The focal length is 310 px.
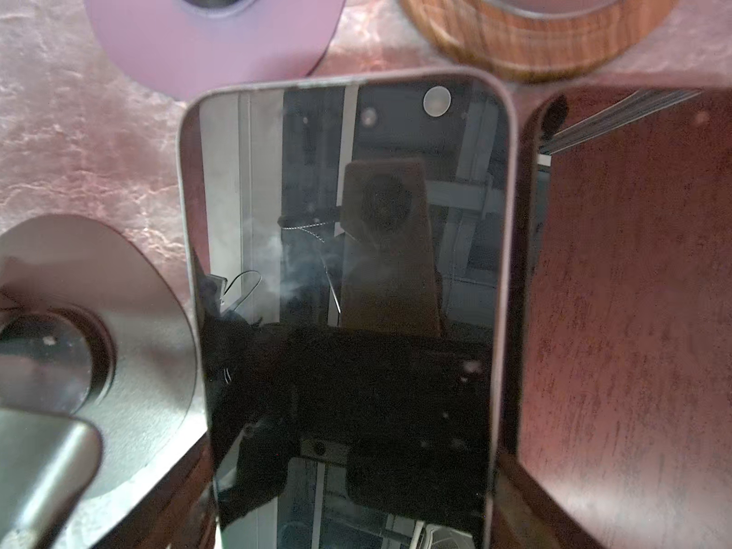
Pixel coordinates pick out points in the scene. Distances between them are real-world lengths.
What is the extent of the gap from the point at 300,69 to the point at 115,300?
3.53 inches

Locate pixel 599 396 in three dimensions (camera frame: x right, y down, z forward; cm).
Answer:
(6.8, 3.3, 9.8)

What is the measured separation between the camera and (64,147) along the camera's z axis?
90mm

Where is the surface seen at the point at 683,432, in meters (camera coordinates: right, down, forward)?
(0.093, 0.044, 0.101)

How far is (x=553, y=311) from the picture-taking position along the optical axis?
95 mm

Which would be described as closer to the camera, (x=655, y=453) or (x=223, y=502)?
(x=223, y=502)

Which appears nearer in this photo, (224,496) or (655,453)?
(224,496)

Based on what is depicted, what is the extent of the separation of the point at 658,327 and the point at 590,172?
4.6 cm

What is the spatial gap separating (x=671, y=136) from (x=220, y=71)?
13.2 centimetres

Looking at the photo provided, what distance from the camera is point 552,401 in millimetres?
97

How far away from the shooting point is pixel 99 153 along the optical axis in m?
0.09

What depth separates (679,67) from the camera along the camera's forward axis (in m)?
0.10

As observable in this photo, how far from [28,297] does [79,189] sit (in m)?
0.04

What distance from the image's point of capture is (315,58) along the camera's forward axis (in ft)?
0.30

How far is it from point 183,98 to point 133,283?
0.187ft

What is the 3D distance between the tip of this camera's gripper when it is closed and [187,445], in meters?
0.05

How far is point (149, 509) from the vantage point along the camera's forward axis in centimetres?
6.4

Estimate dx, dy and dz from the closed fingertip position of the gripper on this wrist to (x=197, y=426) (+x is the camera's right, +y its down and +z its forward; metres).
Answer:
(-0.045, -0.003, 0.000)

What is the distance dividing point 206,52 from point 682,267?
0.499 ft

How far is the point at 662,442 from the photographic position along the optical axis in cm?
10.1

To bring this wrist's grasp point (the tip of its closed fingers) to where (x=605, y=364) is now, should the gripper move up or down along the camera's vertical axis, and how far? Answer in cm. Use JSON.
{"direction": "up", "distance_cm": 2.3}

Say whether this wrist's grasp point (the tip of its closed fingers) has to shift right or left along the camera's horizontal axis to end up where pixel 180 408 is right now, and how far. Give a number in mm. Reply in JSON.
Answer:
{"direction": "left", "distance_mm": 50}

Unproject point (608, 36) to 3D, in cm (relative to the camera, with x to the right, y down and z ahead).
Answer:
(6.7, -6.2, 9.0)

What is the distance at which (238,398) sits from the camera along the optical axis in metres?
0.07
